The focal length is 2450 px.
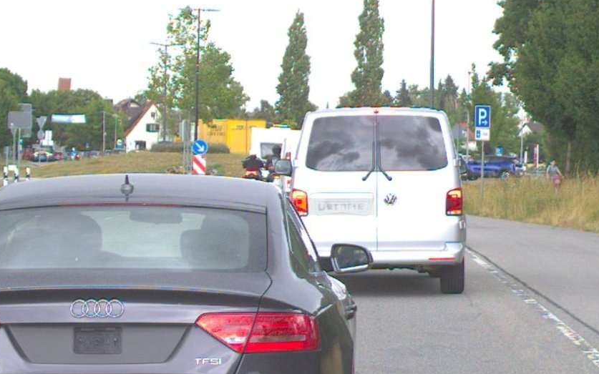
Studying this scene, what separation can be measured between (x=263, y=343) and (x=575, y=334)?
1184 cm

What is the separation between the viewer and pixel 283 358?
8.65 meters

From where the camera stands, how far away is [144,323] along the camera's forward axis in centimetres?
861

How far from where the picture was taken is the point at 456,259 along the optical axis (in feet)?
81.6

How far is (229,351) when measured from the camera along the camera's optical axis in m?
8.63

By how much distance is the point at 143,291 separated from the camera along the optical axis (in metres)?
8.71

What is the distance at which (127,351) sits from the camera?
8.70 meters

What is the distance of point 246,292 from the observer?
8.76 metres

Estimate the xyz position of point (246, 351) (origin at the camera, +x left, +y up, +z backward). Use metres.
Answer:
(0.19, -0.57, -8.62)

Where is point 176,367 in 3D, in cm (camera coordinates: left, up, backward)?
(43, -63, -867)

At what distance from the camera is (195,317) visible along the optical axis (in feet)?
28.3

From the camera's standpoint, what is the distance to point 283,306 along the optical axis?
8.67 metres

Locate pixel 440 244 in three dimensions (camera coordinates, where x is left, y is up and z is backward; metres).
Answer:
(-1.43, -0.58, -24.90)
